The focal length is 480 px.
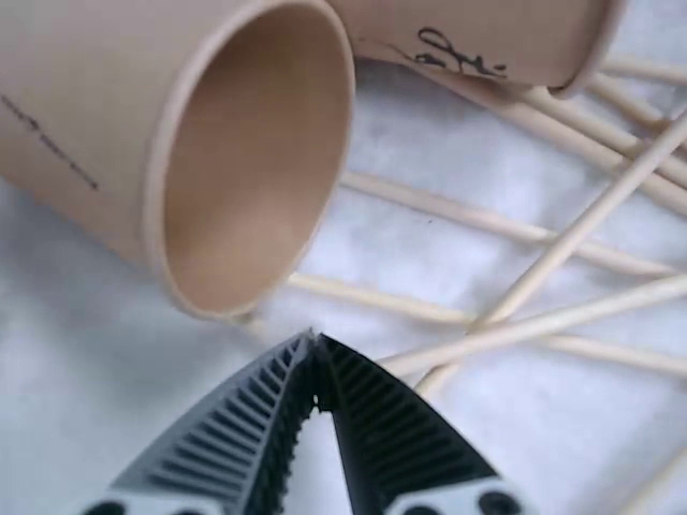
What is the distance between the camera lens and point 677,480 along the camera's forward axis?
0.411 feet

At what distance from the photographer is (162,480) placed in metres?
0.08

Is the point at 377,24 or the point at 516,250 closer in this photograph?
the point at 377,24

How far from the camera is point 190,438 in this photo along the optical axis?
0.288 ft

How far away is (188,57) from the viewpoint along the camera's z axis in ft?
0.24

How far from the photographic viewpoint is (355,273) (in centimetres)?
14.1

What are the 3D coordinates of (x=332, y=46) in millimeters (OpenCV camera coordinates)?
(-3, -49, 112)

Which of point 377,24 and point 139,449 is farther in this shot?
point 139,449

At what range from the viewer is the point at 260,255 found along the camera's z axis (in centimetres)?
13.6

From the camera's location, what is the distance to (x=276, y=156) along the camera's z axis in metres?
0.14

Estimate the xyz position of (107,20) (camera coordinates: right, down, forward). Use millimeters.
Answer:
(-38, -39, 79)

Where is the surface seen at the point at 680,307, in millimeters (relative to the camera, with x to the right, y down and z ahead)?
(92, 13, 133)

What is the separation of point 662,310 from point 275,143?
118 millimetres

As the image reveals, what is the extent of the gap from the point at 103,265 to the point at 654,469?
0.16m

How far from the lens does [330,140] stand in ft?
0.44

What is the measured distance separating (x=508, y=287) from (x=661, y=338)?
0.139 ft

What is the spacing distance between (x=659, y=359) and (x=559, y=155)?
6.3cm

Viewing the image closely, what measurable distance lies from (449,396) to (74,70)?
0.11 metres

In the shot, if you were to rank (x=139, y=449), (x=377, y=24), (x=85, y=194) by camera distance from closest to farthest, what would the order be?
1. (x=85, y=194)
2. (x=377, y=24)
3. (x=139, y=449)

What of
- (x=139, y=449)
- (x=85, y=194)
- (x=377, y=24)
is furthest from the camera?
(x=139, y=449)

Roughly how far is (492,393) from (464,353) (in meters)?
0.01

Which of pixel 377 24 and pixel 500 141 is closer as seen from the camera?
pixel 377 24

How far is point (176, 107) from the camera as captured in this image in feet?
0.24
